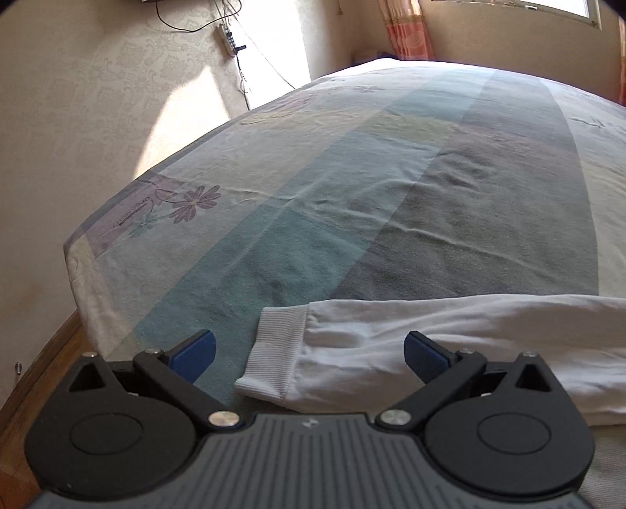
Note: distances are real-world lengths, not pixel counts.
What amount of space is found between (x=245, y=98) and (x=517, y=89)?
4.669 ft

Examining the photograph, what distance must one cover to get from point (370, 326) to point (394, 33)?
2383 millimetres

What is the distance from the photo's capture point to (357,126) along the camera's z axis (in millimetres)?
460

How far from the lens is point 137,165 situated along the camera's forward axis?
3.683 ft

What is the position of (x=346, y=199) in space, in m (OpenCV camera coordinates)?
(0.041, -0.074, 0.325)

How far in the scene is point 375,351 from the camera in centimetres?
17.6

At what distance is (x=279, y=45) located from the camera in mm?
1523

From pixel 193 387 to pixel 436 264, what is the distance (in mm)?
219

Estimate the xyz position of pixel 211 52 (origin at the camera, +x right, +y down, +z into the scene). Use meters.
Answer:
(-0.530, -1.138, 1.200)

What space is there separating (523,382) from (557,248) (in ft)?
0.73

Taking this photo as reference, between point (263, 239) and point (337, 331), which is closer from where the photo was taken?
point (337, 331)

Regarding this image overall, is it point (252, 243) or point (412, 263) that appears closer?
point (412, 263)

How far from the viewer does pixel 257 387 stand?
18.8cm

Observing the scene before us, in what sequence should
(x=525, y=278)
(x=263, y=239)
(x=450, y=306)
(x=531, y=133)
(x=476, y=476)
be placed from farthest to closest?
(x=531, y=133), (x=263, y=239), (x=525, y=278), (x=450, y=306), (x=476, y=476)

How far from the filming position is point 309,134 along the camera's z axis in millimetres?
475

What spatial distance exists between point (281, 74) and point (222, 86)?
48.1cm

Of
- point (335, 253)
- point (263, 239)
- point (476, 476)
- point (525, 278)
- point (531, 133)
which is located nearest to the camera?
point (476, 476)

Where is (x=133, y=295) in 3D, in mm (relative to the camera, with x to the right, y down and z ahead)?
(-214, 37, 306)

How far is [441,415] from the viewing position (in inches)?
2.25

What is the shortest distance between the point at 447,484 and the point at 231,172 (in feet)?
1.56

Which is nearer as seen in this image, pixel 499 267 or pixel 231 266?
pixel 499 267

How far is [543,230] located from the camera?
225 millimetres

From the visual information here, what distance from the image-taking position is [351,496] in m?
0.04
